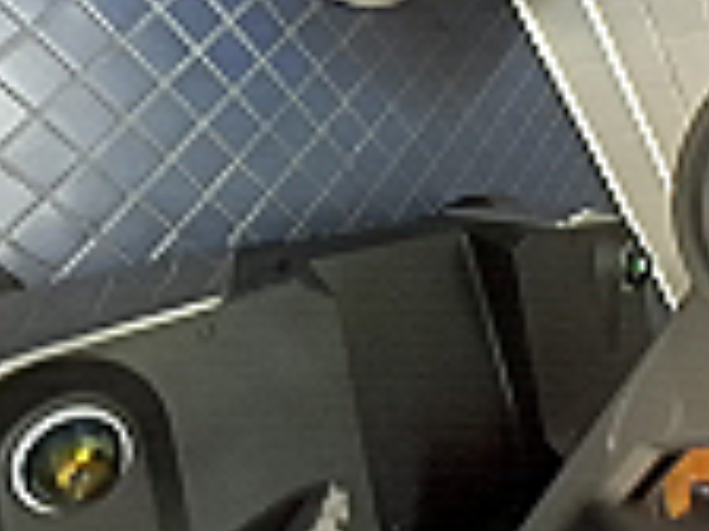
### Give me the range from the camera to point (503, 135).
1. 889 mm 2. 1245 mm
1. 889 mm

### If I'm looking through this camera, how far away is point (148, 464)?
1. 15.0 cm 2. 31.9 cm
2. 31.9 cm

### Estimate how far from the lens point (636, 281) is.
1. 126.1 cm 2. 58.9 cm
2. 58.9 cm

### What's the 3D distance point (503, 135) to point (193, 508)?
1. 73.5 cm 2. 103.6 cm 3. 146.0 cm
1. 73.5 cm

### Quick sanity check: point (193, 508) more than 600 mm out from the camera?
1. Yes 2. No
2. No

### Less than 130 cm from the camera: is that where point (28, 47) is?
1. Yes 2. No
1. Yes

